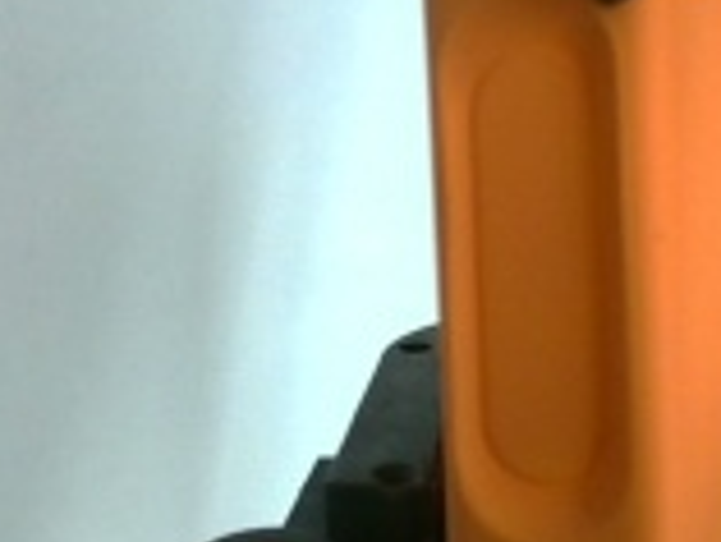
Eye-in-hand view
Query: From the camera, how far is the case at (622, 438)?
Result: 4 cm
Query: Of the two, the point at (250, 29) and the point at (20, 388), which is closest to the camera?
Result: the point at (20, 388)
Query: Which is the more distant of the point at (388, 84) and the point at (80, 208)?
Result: the point at (388, 84)
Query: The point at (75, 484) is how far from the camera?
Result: 18 cm
